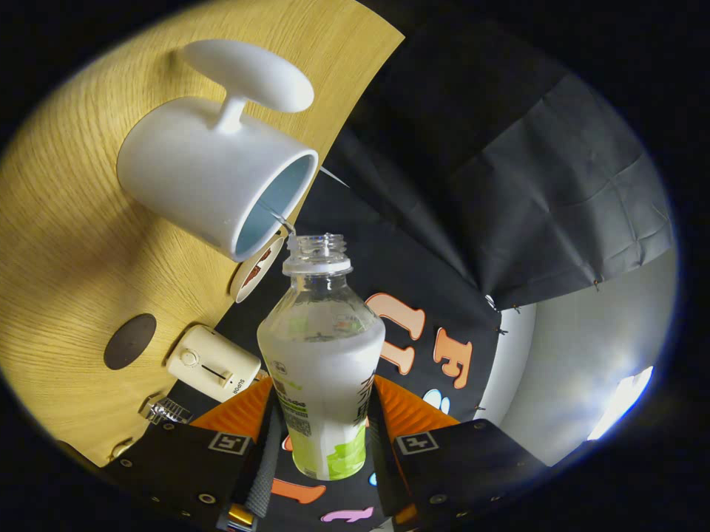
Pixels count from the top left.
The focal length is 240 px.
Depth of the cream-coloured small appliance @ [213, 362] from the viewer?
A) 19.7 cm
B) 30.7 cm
B) 30.7 cm
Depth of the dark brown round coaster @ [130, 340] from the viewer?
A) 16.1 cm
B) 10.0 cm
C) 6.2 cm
A) 16.1 cm
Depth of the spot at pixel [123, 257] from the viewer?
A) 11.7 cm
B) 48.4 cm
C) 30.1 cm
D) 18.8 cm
A) 11.7 cm
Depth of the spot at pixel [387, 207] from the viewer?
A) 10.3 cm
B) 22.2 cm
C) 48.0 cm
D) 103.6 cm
D) 103.6 cm
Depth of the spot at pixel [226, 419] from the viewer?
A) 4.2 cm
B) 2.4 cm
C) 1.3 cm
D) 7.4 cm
D) 7.4 cm
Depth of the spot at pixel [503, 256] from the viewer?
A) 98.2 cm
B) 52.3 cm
A) 98.2 cm
